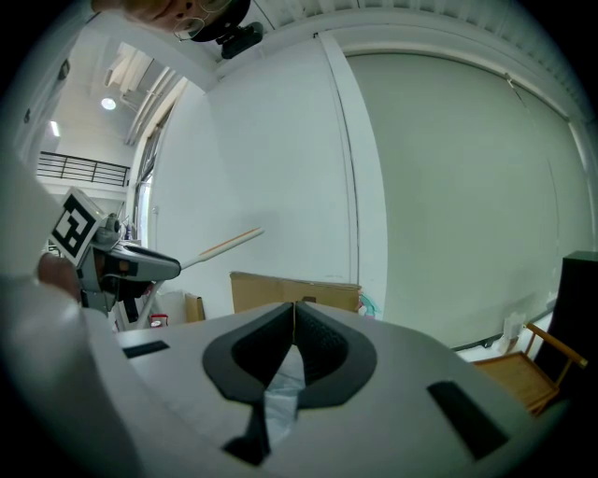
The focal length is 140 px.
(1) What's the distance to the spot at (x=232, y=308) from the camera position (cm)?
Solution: 68.6 cm.
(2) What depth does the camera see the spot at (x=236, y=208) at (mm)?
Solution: About 665 mm from the camera.
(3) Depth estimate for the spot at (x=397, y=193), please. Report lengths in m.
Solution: That's 0.554 m.
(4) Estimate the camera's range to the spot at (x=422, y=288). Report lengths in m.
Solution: 0.513 m from the camera.
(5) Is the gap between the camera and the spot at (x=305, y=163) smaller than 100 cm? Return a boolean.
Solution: true
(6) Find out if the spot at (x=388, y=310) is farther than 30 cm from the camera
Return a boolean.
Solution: true
